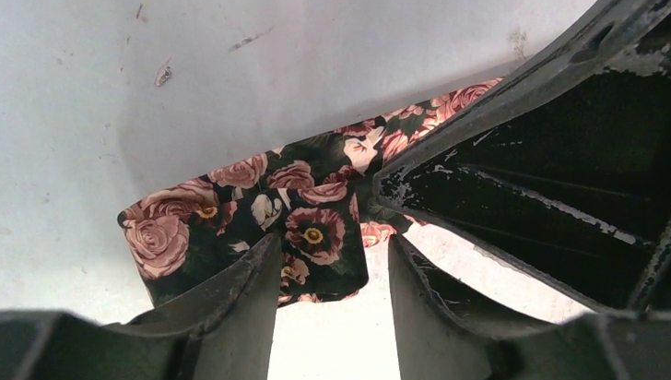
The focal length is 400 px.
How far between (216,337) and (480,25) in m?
0.167

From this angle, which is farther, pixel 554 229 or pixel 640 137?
pixel 554 229

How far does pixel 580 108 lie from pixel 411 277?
0.182ft

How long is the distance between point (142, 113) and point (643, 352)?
152 mm

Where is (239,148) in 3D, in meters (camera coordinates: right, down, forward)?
(-0.038, -0.016, 0.156)

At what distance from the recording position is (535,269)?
0.354 ft

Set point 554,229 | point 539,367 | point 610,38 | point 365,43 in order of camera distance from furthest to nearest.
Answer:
point 365,43, point 554,229, point 610,38, point 539,367

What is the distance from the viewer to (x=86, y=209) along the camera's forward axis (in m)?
0.145

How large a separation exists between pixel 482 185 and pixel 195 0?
0.115m

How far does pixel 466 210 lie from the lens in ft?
0.390

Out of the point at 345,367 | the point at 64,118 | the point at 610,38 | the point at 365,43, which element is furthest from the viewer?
the point at 345,367

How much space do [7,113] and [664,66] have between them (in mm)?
180

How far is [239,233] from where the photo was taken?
0.497 feet

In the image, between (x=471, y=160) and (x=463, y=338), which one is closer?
(x=463, y=338)

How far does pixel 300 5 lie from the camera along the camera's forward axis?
150 mm

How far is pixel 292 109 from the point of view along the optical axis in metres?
0.159

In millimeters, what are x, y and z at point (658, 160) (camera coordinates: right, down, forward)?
(70, -6, 84)

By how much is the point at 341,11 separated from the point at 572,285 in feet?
0.407

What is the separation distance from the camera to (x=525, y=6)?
178mm

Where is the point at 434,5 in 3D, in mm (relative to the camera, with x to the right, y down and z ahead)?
(42, -77, 165)

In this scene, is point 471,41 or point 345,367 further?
point 345,367

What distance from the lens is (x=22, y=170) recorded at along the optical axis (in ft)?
0.446

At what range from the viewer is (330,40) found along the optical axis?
156mm
